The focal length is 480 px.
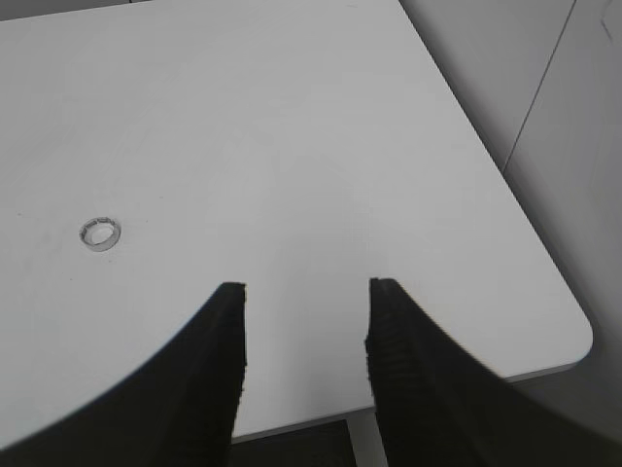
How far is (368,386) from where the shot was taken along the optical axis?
1.115 ft

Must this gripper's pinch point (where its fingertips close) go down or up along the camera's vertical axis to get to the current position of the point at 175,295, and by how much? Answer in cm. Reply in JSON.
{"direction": "down", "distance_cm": 3.9}

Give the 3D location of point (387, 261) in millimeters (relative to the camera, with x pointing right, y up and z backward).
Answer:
(62, -38, -400)

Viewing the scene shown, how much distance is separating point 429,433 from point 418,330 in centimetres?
2.4

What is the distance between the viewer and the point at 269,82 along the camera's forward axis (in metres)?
0.543

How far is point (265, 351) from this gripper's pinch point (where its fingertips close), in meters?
0.249

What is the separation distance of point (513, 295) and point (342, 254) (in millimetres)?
139

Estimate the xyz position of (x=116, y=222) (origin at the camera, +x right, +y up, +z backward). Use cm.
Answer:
(-17.7, -0.6, -43.1)

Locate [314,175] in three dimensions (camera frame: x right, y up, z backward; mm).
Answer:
(1, 39, -459)

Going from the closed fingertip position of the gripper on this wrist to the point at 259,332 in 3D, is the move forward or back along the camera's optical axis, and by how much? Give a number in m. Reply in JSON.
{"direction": "forward", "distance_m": 0.244}

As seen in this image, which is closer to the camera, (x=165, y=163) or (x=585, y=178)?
(x=585, y=178)

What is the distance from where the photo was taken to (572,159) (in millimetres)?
380

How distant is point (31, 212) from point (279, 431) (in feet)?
0.982

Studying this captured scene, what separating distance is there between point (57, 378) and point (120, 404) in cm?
33.0

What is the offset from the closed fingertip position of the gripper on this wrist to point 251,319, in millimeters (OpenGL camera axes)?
(-47, -55, -250)

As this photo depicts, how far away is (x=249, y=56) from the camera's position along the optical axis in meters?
0.571

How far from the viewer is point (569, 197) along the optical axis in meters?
0.395

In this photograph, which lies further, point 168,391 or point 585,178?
point 585,178

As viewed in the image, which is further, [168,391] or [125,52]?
[125,52]

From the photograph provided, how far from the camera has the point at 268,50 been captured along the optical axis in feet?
1.898

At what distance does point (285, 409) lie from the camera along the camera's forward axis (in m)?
0.332

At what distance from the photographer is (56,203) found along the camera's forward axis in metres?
0.444

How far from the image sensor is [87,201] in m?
0.445

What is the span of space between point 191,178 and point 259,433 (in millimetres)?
241

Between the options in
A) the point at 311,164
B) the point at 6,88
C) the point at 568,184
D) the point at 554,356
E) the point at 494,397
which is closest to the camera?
the point at 494,397

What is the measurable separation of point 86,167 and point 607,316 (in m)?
0.478

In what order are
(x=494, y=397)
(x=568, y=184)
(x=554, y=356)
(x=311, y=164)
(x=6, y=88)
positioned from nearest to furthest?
(x=494, y=397) → (x=554, y=356) → (x=568, y=184) → (x=311, y=164) → (x=6, y=88)
